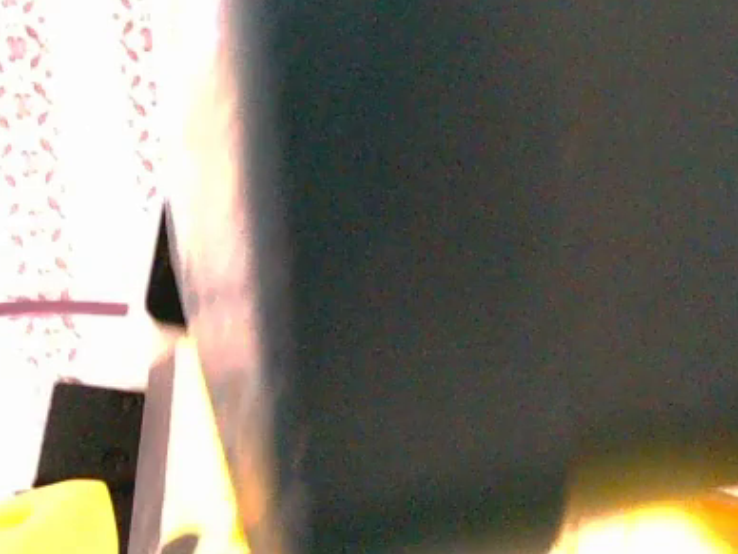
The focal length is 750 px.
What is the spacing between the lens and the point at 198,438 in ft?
0.406

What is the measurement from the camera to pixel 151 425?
14.7cm

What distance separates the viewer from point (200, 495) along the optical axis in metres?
0.118

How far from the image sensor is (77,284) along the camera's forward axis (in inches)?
29.10

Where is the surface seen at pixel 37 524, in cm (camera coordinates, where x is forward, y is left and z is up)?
(8.0, 3.5, -2.6)

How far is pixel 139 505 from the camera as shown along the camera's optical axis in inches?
5.64

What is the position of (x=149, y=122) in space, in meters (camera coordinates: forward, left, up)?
(0.771, 0.229, 0.161)

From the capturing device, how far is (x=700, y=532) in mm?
77

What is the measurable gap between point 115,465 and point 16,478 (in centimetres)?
62.4

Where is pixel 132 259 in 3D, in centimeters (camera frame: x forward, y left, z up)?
(75.4, 23.9, 1.8)

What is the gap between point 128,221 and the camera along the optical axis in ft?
2.481

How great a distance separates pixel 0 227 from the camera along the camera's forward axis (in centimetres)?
72.7

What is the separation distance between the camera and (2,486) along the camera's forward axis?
70.8 centimetres

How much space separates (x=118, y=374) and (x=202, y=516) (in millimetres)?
666
